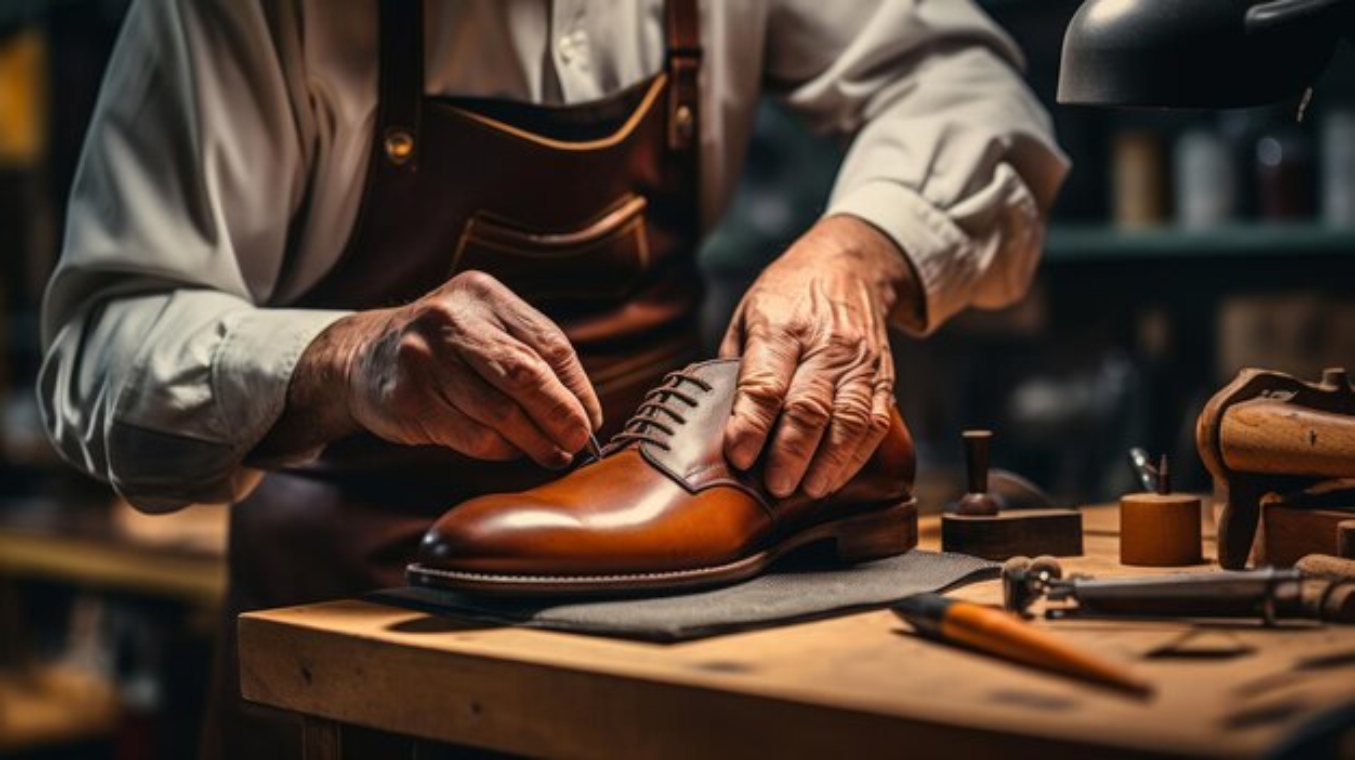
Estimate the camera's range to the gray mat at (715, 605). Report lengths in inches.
Approximately 55.6 in.

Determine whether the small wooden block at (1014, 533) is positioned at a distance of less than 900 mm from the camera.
No.

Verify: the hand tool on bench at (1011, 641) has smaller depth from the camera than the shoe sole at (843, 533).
Yes.

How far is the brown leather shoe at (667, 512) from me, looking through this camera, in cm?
Approximately 146.2 cm.

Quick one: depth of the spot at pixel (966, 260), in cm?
Approximately 187.3 cm.

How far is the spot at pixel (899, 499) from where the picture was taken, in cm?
Approximately 160.3 cm.

